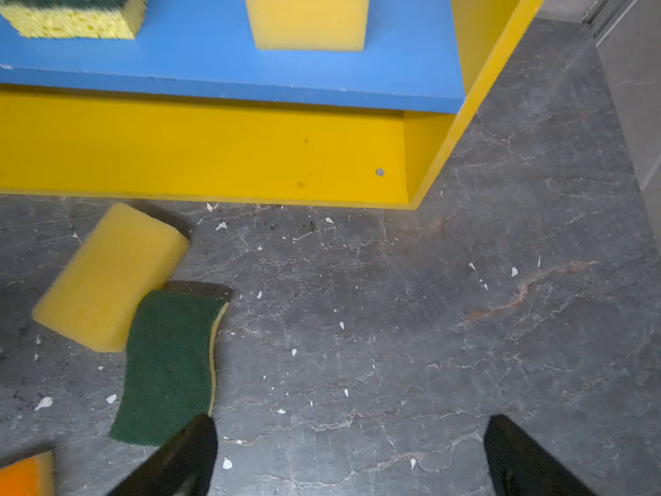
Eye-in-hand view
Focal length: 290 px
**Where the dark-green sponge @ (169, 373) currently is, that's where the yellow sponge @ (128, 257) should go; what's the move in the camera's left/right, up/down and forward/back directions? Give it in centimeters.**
Right 5.2 cm, down 8.8 cm and back 2.5 cm.

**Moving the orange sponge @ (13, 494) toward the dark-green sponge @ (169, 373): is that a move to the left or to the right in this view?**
Right.

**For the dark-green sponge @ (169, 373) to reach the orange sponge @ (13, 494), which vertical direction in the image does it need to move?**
Down.

